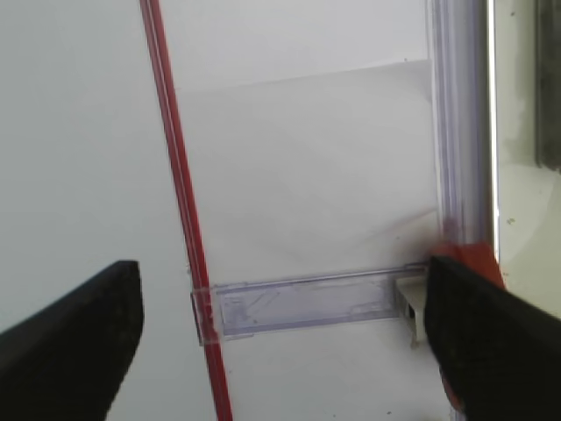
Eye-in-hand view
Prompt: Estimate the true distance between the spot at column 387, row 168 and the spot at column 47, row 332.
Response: 21.8 cm

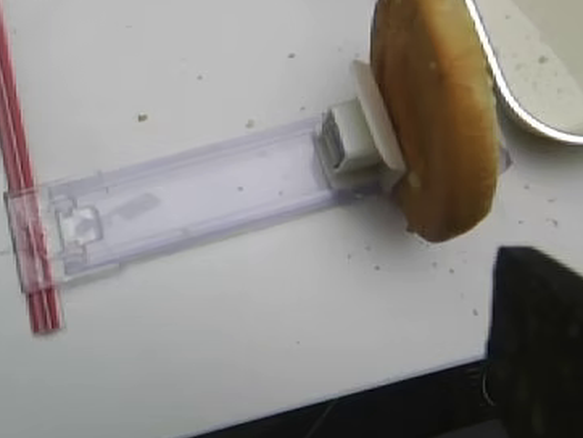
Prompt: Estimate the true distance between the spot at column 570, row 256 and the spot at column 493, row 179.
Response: 9.3 cm

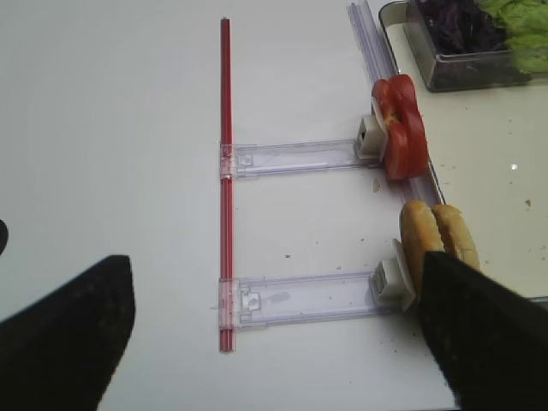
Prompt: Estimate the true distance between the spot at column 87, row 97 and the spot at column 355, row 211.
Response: 31.5 cm

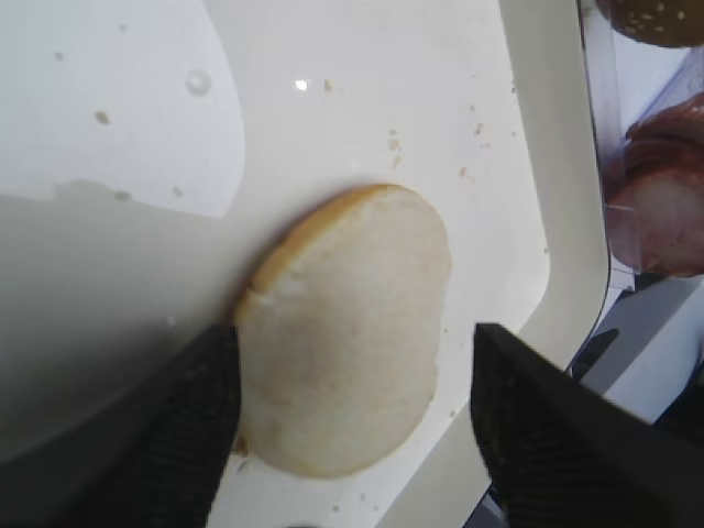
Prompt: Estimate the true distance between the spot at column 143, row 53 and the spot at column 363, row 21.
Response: 6.3 cm

